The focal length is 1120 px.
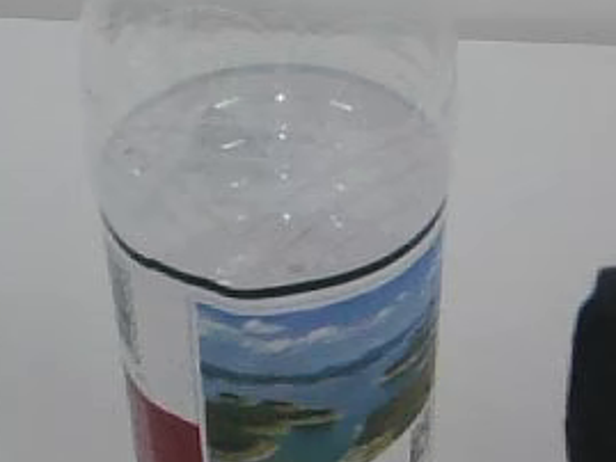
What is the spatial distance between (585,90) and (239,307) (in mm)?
293

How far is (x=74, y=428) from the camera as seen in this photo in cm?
32.1

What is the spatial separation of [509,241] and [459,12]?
137mm

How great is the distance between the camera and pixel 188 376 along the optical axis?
0.649 feet

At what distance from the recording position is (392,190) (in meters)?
0.181

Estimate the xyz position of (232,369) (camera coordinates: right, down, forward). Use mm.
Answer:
(-13, 23, 193)

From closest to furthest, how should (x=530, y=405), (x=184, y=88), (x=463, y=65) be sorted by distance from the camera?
(x=184, y=88) → (x=530, y=405) → (x=463, y=65)

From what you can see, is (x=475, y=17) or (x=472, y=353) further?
(x=475, y=17)

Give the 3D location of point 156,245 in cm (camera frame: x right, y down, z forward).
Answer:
(-2.5, 0.2, 18.4)

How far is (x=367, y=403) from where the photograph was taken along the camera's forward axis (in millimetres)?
202

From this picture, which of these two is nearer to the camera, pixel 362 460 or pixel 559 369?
pixel 362 460

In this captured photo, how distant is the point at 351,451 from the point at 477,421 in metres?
0.120

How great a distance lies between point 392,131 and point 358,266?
22 millimetres

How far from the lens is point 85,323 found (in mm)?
350

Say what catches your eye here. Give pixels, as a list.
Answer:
- clear ribbed plastic bottle [273, 213]

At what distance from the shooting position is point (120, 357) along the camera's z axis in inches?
13.38

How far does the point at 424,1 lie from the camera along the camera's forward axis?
18.53 inches

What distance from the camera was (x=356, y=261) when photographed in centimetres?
18.1
